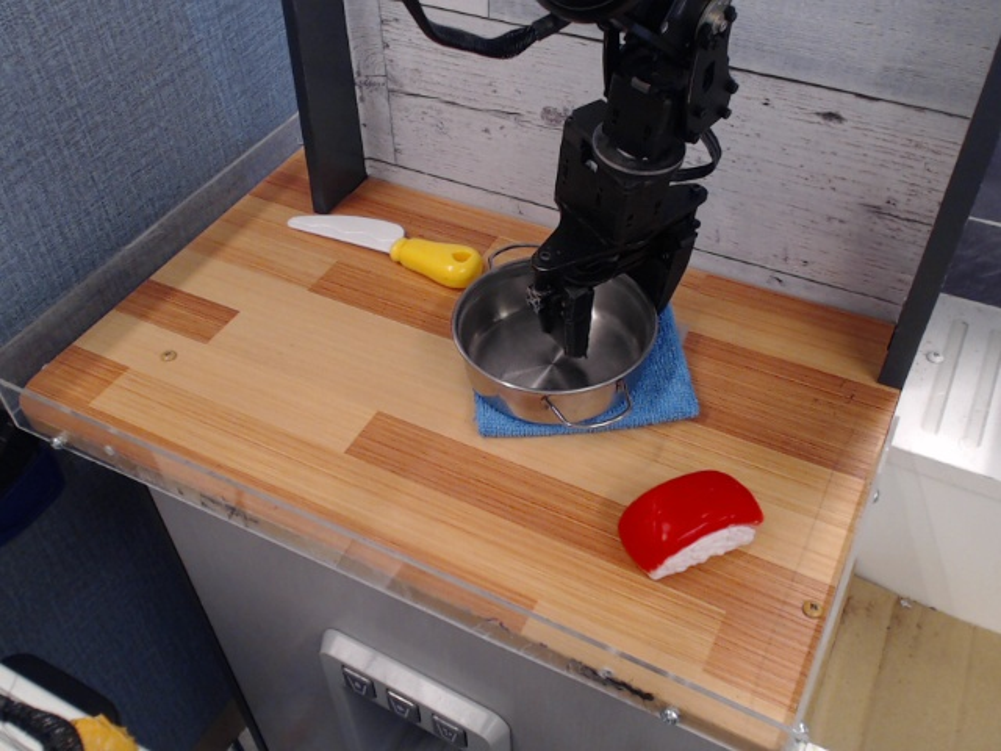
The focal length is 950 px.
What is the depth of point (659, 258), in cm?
47.4
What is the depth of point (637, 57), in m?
0.388
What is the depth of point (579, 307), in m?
0.438
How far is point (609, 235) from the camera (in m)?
0.431
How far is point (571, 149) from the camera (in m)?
0.427
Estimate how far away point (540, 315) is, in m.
0.468
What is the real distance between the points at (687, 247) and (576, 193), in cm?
6.6
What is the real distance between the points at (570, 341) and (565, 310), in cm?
2.2
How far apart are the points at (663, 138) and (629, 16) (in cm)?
7.8
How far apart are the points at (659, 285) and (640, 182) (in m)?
0.087
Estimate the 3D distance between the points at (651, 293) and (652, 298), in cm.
0.3
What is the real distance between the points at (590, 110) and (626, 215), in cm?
5.1
